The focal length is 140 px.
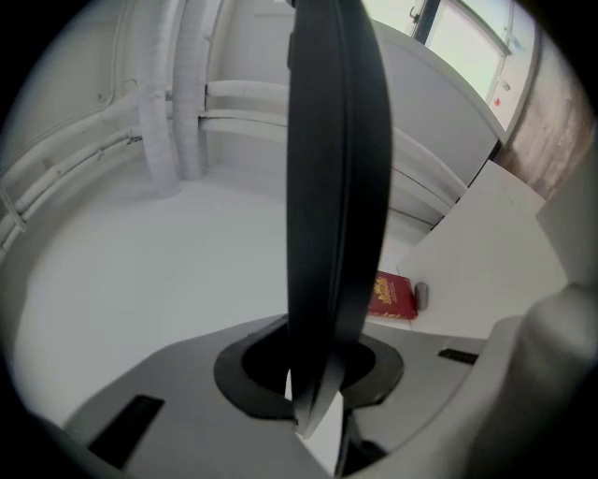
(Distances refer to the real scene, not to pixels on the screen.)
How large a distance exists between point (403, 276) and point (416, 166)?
2.001 ft

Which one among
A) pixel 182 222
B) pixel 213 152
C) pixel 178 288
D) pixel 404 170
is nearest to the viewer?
pixel 178 288

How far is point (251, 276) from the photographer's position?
448 mm

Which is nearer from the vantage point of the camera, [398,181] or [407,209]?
[398,181]

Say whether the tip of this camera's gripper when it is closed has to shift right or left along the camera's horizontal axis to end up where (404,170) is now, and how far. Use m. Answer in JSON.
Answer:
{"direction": "right", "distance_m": 0.573}

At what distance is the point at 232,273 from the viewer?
0.437 m

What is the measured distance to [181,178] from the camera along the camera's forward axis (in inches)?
26.58

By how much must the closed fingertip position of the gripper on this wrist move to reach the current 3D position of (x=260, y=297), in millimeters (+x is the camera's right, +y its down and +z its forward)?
(-131, 121, 301)

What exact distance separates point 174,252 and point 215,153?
2.693ft

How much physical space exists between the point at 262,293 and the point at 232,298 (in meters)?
0.093

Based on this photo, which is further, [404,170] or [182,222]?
[404,170]

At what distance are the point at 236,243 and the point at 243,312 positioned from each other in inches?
10.25

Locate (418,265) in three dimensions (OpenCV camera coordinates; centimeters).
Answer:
(51.2, 10.6, 50.4)

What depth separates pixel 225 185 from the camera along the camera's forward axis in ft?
2.436

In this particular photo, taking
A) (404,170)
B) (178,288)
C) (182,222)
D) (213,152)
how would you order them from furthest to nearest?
(213,152) > (404,170) > (182,222) > (178,288)

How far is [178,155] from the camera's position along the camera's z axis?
57.9cm

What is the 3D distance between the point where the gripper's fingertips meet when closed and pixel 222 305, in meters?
0.373

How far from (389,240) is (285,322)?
0.854m

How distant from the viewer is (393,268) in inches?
24.51

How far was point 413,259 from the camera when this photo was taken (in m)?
0.538

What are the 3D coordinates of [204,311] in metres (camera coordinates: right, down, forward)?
(-0.277, 0.203, 0.338)

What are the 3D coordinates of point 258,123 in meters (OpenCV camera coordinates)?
(-0.213, -0.596, 0.583)

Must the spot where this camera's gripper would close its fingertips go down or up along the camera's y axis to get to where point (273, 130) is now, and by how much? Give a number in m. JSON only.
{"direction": "up", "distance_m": 0.615}

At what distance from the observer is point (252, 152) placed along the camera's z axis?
0.849 meters

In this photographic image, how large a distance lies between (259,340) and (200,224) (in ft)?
2.057

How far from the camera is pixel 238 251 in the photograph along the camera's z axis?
1.633 feet

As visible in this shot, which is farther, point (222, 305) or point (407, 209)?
point (407, 209)
